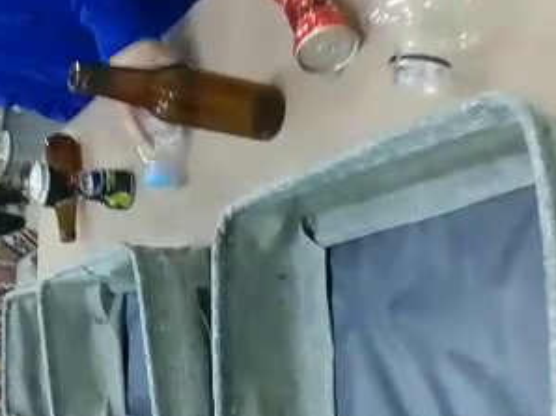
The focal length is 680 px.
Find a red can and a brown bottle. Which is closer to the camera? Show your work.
Red can: at (325, 34), depth ≈ 49.4 cm
Brown bottle: at (196, 99), depth ≈ 55.6 cm
Compare the depths: 49.4 < 55.6
Closer to the camera: red can
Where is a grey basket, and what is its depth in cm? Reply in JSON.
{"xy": [474, 157], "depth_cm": 37.3}
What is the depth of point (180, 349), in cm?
60.0
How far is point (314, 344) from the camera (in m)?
0.53
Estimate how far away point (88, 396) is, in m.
0.85
